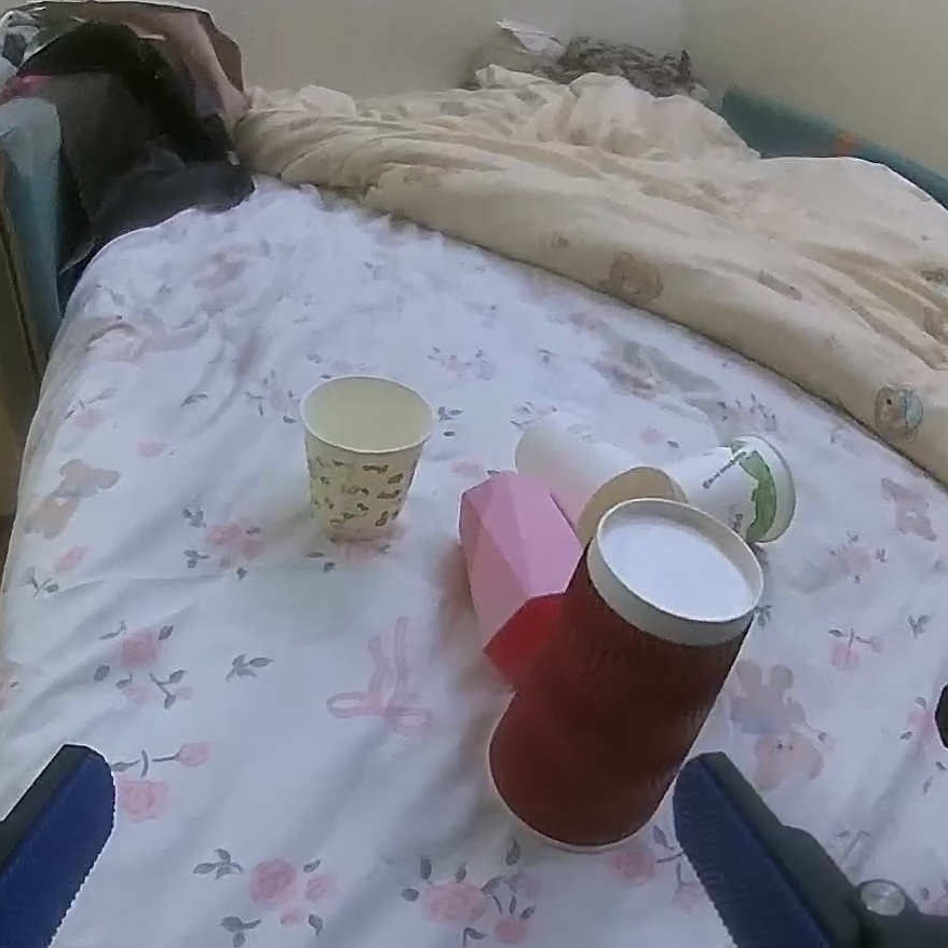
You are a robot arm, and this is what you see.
Q: How much does the patterned paper cup at (x=366, y=429) measure along its longest side? Tell me briefly.
A: About 8.7 centimetres.
Q: how wide the patterned paper cup at (x=366, y=429) is? Tell me briefly.
A: Somewhere near 5.9 centimetres.
Q: Need the closer of the beige duvet at (x=822, y=268) and the red ribbed paper cup at (x=600, y=727) to the camera. Answer in a sentence.
A: It's the red ribbed paper cup.
Q: Can you tell how far the patterned paper cup at (x=366, y=429) is from the camera? Tell me briefly.
A: Maybe 33.8 centimetres.
